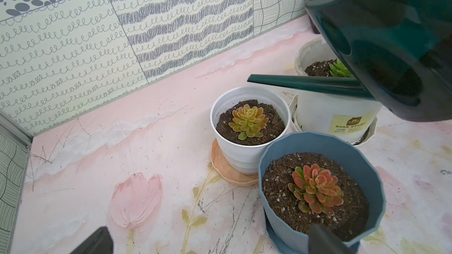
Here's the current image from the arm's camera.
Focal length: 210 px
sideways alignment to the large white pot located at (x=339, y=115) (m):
0.214 to the right
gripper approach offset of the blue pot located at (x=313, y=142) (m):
0.189
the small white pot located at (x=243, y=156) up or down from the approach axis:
down
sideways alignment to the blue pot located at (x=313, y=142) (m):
0.148 to the right
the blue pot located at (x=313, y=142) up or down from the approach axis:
down
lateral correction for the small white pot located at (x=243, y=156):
right
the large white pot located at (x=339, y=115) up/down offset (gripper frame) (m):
0.059 down
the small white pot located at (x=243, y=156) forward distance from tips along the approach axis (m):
0.201
